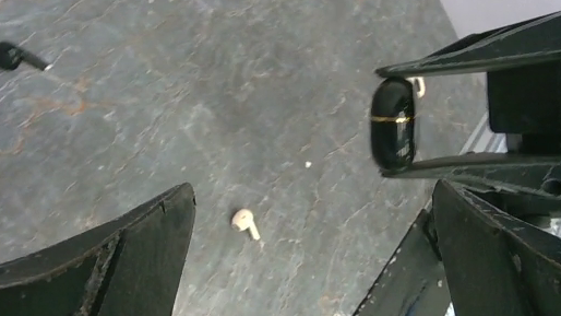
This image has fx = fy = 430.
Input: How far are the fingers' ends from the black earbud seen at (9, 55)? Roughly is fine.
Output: 242mm.
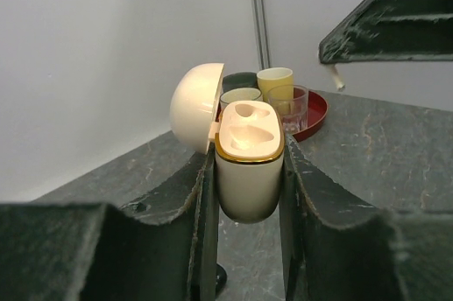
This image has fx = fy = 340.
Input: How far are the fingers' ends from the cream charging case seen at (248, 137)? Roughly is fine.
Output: 29mm.
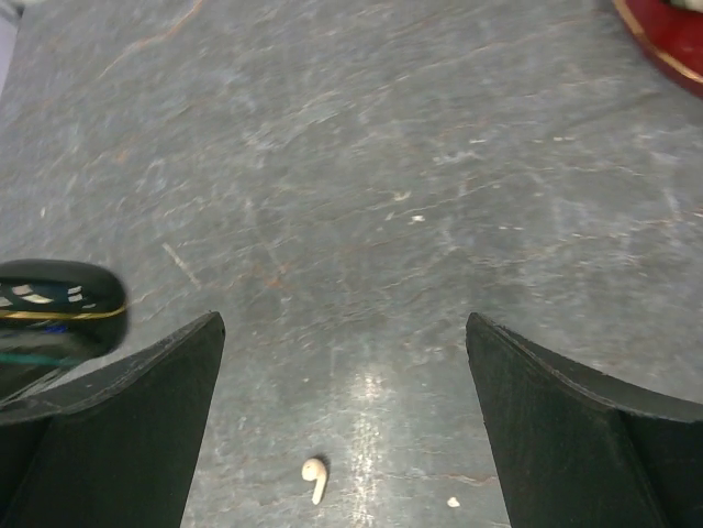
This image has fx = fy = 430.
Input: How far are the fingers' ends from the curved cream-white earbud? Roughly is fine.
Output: 208mm.
